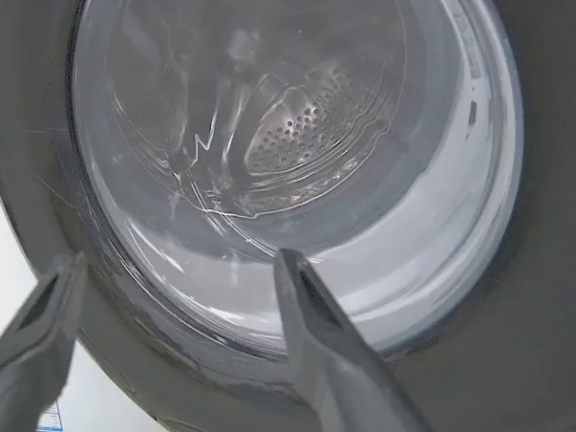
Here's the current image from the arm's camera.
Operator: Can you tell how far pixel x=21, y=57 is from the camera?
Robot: ~35 cm
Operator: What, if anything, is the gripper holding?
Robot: The gripper isn't holding anything.
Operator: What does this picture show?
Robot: It shows a close view of a round glass door on what looks like a front-loading washing machine, with a metal surface full of small holes visible through it and two gripper fingers in front.
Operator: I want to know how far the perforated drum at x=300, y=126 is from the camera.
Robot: ~46 cm
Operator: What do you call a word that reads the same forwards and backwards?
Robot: A palindrome
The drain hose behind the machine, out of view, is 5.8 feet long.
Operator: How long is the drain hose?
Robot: 5.8 feet
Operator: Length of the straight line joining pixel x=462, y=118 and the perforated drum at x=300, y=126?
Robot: ~14 cm
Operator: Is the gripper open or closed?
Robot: It is open.
